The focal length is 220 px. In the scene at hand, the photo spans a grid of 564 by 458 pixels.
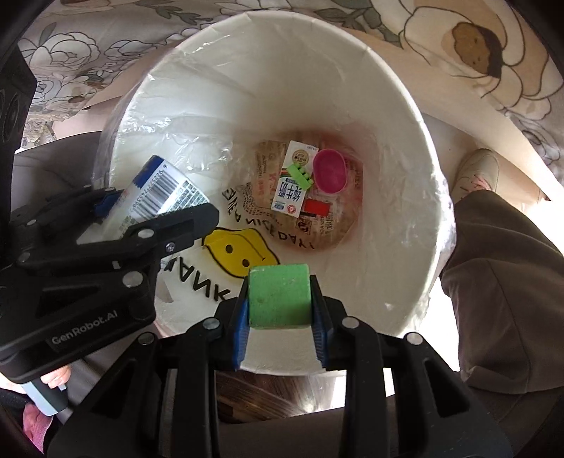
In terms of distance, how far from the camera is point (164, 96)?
13.2 cm

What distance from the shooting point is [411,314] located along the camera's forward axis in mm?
91

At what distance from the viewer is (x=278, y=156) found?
1.129 feet

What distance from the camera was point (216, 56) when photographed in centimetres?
11.5

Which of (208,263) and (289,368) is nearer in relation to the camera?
(289,368)

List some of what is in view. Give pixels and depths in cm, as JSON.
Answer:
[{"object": "pink lid", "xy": [330, 171], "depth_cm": 30.7}, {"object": "green foam cube", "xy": [279, 296], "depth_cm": 9.5}, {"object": "green brick", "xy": [300, 174], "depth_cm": 32.6}]

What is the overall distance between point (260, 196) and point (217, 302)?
0.699 feet

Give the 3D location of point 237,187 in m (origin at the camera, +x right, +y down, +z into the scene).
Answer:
(-0.062, -0.063, 0.311)

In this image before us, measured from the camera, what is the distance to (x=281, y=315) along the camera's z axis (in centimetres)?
9.2

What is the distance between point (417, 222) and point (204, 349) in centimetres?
10.4

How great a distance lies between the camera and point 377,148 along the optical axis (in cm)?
13.6

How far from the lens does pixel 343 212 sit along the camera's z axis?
0.326m

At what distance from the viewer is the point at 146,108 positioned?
5.14 inches

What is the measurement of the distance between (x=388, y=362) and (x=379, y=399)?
2.7cm

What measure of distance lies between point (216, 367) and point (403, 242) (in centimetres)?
10.8

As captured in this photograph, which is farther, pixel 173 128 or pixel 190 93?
pixel 173 128

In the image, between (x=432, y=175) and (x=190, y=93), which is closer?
(x=432, y=175)

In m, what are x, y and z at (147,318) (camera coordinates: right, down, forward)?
(-0.043, 0.028, 0.057)
